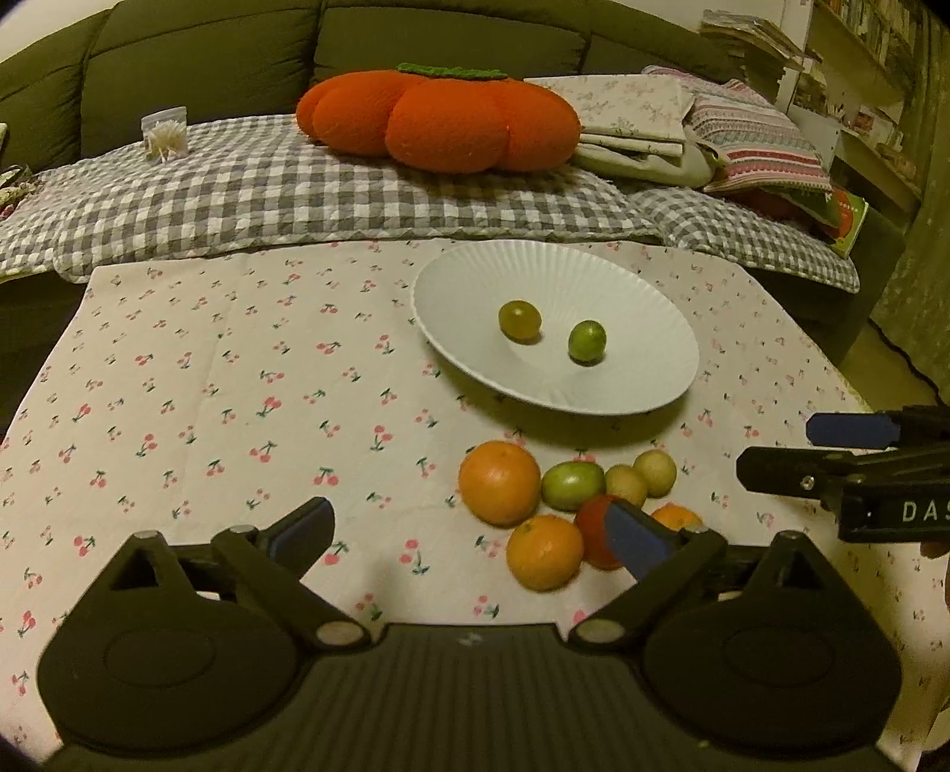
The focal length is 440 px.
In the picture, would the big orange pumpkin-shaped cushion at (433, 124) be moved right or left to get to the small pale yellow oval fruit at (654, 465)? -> right
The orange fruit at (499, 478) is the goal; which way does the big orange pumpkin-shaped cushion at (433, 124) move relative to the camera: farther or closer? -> closer
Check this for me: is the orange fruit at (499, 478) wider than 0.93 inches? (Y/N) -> Y
